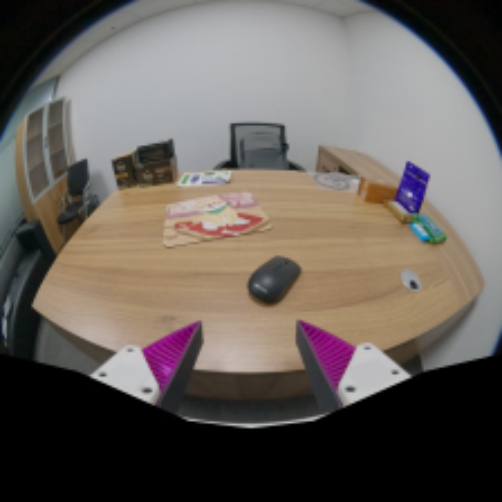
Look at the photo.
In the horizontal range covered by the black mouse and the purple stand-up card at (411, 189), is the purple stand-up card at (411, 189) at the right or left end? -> right
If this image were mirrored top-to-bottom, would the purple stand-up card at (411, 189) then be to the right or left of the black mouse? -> right
